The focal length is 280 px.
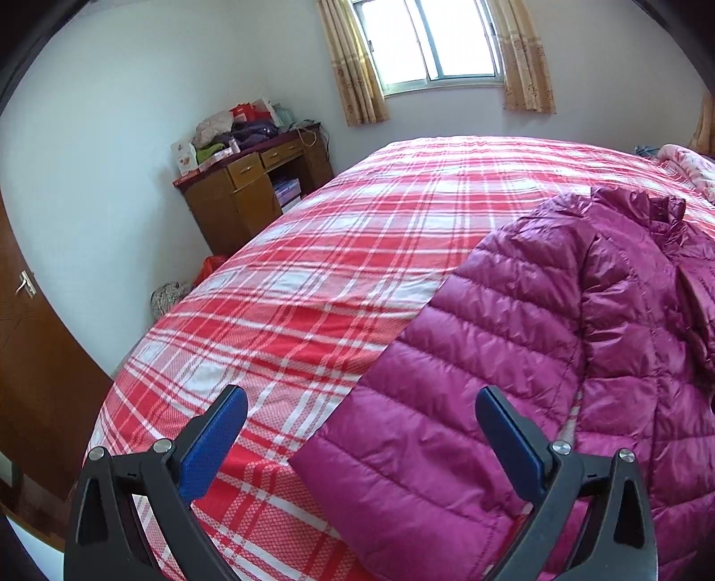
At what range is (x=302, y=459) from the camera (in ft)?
0.469

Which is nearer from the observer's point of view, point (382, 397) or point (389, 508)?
point (389, 508)

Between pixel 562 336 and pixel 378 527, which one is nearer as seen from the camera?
pixel 378 527

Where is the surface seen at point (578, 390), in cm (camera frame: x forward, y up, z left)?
(15.1, -6.3, -16.4)

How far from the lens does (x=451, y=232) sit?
367mm

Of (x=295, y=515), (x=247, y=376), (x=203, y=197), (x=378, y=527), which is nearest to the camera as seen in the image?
(x=378, y=527)

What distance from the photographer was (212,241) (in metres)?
1.756

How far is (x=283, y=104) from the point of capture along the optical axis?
6.387 feet

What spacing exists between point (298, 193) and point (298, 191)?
0.019 meters

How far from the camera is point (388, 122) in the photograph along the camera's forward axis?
1.824 m

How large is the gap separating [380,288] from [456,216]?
8.00 inches

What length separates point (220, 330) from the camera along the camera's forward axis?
1.011ft

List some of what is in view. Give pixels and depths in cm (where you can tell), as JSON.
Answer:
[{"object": "curtained window", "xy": [429, 45]}, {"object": "brown door", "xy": [31, 335]}, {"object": "wooden desk", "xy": [250, 192], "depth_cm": 150.8}, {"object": "red-and-white plaid bed", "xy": [313, 268], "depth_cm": 37.0}, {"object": "magenta quilted puffer jacket", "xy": [559, 322], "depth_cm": 18.5}]

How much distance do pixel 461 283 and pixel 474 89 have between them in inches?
82.20

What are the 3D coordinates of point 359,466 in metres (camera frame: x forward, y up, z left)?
(0.133, -0.087, 0.000)

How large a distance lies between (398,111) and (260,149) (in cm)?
109.2

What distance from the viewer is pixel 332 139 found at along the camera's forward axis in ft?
6.802

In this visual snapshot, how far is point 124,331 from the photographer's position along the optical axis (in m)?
1.290
